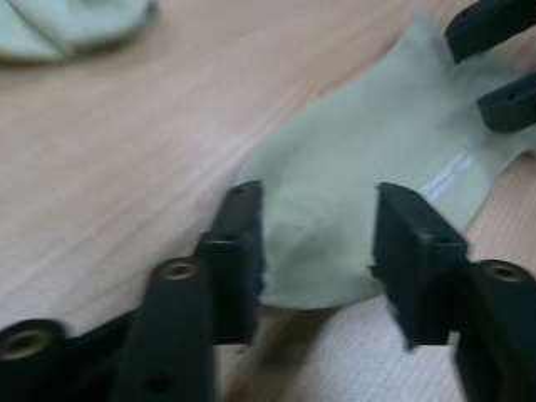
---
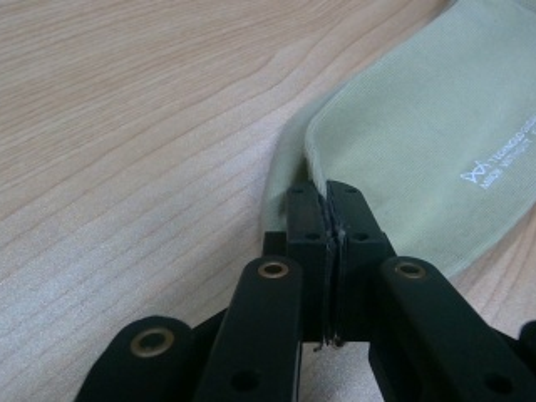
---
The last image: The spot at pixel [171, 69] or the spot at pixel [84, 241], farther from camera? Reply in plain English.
Checking the spot at pixel [171, 69] against the spot at pixel [84, 241], the farther from the camera turns out to be the spot at pixel [171, 69].
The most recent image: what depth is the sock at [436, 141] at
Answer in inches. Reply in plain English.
Measured from the camera, the sock at [436, 141] is 5.0 inches away.
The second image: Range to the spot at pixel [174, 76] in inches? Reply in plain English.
The camera is separated from the spot at pixel [174, 76] by 5.5 inches.
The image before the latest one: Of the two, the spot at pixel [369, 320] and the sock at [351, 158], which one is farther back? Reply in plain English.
Between the spot at pixel [369, 320] and the sock at [351, 158], the more distant from the lens is the sock at [351, 158].
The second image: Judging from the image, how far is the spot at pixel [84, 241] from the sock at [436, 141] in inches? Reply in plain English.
Going straight from the spot at pixel [84, 241] to the sock at [436, 141] covers 4.7 inches.
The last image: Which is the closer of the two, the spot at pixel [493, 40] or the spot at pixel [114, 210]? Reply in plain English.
Of the spot at pixel [493, 40] and the spot at pixel [114, 210], the lower depth value goes to the spot at pixel [114, 210].
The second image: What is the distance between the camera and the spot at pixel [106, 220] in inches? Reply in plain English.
The distance from the camera to the spot at pixel [106, 220] is 4.4 inches.
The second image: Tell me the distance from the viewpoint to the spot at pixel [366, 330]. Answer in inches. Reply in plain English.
From where the picture was taken, the spot at pixel [366, 330] is about 3.1 inches away.
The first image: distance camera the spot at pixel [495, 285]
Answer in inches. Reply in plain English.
The camera's distance to the spot at pixel [495, 285] comes out to 2.4 inches.
